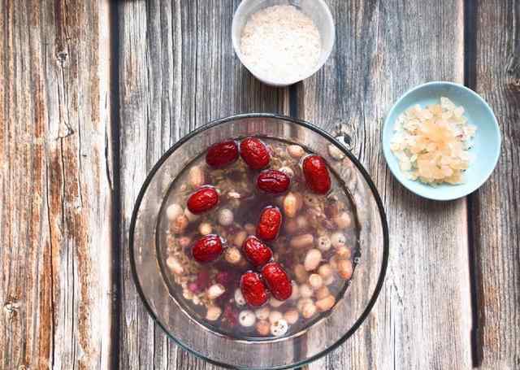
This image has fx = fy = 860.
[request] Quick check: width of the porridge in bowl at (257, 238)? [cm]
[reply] Approximately 15.3 centimeters.
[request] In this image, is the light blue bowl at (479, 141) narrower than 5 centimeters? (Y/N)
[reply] N.
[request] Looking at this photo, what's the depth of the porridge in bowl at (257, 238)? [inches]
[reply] Approximately 25.5 inches.
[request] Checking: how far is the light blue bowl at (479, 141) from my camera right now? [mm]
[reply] Approximately 697 millimeters.
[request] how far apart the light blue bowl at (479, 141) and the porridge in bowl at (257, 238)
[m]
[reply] Approximately 0.202 meters.
